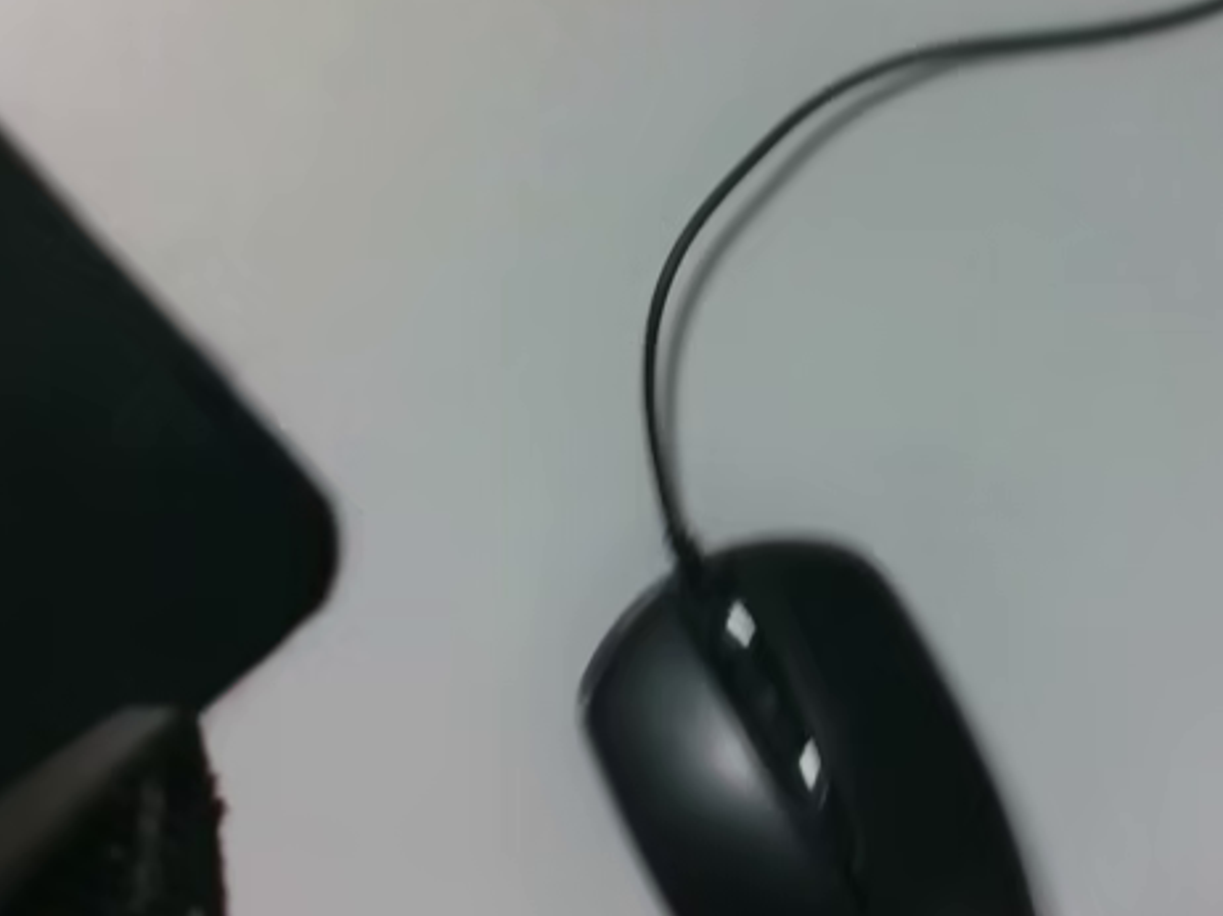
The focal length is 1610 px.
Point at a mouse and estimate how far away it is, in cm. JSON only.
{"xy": [779, 737], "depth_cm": 25.6}
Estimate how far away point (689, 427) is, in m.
0.283
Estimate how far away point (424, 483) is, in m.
0.276
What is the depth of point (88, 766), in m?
0.096
